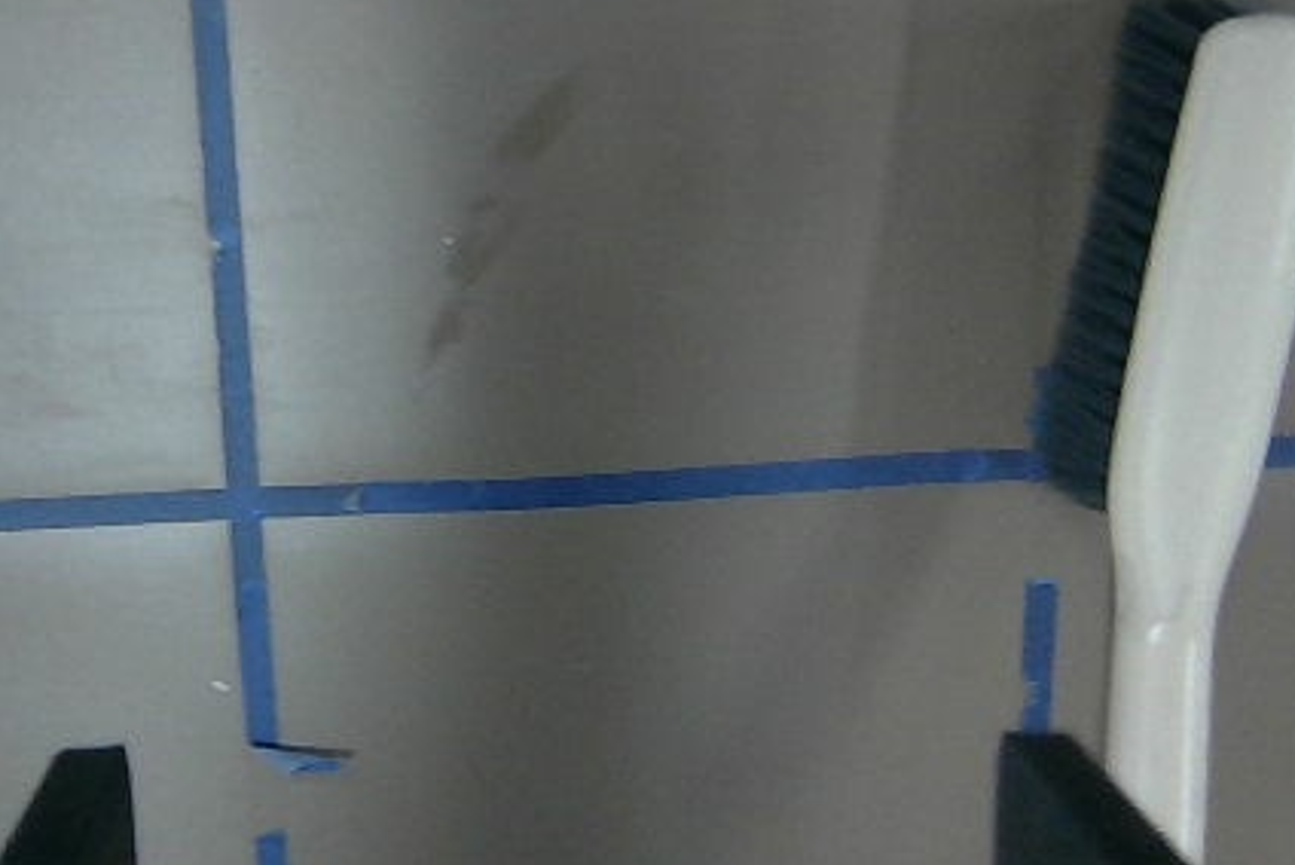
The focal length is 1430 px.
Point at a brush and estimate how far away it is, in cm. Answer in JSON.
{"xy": [1226, 114], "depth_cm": 34.9}
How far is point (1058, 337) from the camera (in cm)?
42.0
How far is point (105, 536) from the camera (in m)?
0.444
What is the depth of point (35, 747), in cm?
46.3
